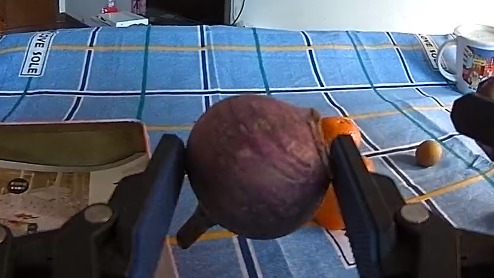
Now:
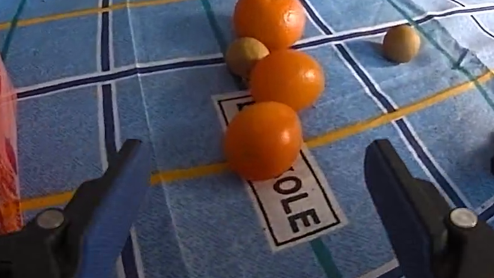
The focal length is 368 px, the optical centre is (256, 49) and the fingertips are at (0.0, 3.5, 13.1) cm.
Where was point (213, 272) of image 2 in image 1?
[309, 277]
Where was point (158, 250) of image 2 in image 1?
[272, 265]
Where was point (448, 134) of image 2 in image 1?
[462, 208]
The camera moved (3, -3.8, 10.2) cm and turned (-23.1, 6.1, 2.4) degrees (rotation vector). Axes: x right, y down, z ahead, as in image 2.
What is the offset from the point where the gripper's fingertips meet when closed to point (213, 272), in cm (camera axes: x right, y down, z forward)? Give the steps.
Match in image 1: (309, 277)
Lens distortion: too large to triangulate
Depth by eye ≈ 12.5 cm
Right of the camera ≈ -1.7 cm
Down from the camera ≈ 8.7 cm
From the fingertips = (right, down, depth) - fingertips = (-1.7, 8.7, 12.5) - (0.0, 3.5, 13.1) = (-1.7, 5.2, -0.6) cm
Would the fingertips close on that exact spot? no
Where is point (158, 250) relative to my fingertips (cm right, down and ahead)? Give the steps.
Match in image 1: (272, 265)
Lens distortion: noticeable, but triangulation still works here
Without the rotation = (272, 265) rotated by (23.1, -6.1, -2.4) degrees = (238, 96)
Parallax in y = 96 - 250 = -154 px
Pixels from centre = 96 - 49 = 47 px
Depth = (focal length · move down - pixels from centre · move ahead) / parallax = (368 · (-3.8) - 47 · 10.2) / (-154) = (-1398.4 - 479.4) / (-154) = -1877.8 / (-154) = 12.2 cm
Right of the camera ≈ -3.7 cm
Down from the camera ≈ 7.7 cm
From the fingertips = (right, down, depth) - fingertips = (-3.7, 7.7, 12.2) - (0.0, 3.5, 13.1) = (-3.7, 4.2, -0.9) cm
Would the fingertips close on that exact spot? no
